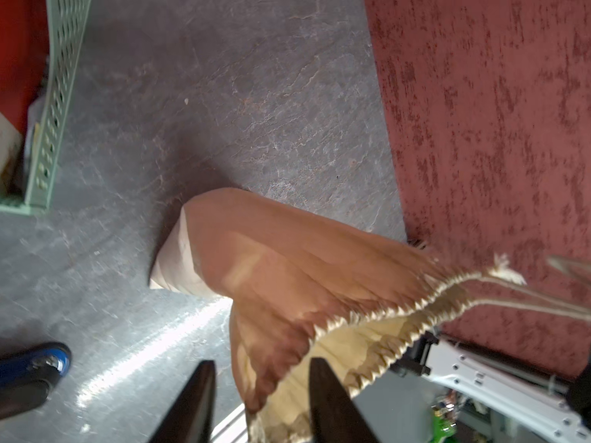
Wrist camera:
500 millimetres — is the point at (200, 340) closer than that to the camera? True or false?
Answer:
True
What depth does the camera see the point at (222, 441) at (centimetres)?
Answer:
39 centimetres from the camera.
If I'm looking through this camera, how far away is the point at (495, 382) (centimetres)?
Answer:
Estimated at 42 centimetres.
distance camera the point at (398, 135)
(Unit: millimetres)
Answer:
I'd estimate 701 millimetres.
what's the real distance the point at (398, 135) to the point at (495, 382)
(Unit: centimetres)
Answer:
My estimate is 51 centimetres.
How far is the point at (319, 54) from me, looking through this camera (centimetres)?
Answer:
I'd say 50 centimetres.
